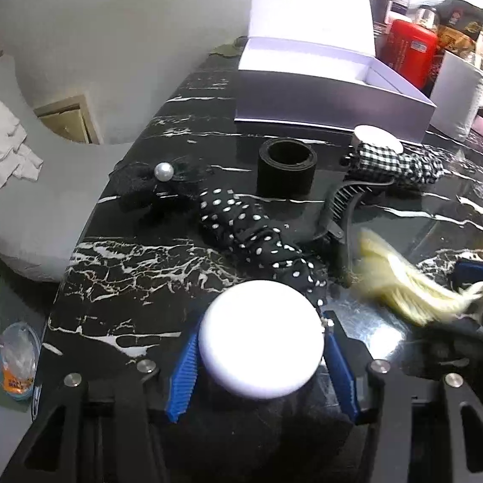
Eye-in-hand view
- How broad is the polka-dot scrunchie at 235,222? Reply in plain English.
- The polka-dot scrunchie at 235,222 has a width of 0.029 metres.
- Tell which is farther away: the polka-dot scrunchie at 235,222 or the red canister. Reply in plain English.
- Between the red canister and the polka-dot scrunchie at 235,222, the one that lies farther from the camera is the red canister.
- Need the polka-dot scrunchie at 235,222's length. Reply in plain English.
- Measured end to end, the polka-dot scrunchie at 235,222 is approximately 0.086 metres.
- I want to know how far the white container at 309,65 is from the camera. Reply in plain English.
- Relative to the camera, the white container at 309,65 sits at a depth of 0.366 metres.
